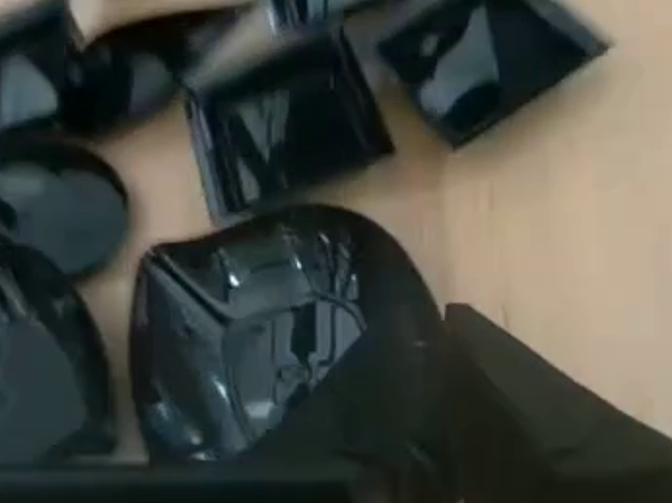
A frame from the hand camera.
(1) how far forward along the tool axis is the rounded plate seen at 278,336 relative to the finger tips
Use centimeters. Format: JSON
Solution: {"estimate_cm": 4.8}
